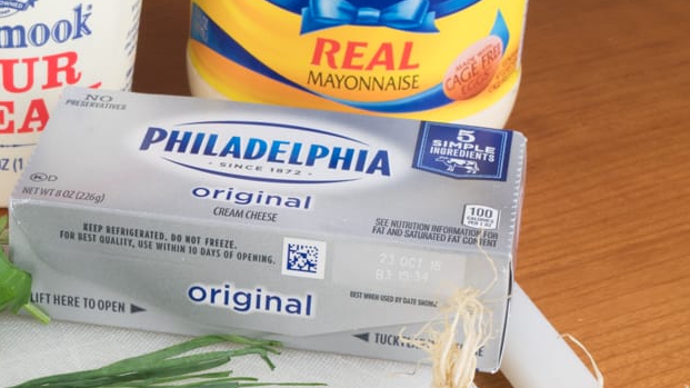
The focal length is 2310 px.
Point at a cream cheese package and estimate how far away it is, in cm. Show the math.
Position in the image: (265, 220)
Edge pixels: (12, 208), (517, 232)
Size in the image = √((517 − 12)² + (232 − 208)²) = 506 px
Physical size ≈ 12.2 cm
Distance = focal length × physical size ÷ size in the image = 2310 × 12.2 ÷ 506 = 55.7 cm
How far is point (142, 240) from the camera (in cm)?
55.6
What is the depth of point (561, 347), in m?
0.57
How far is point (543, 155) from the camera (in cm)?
65.1
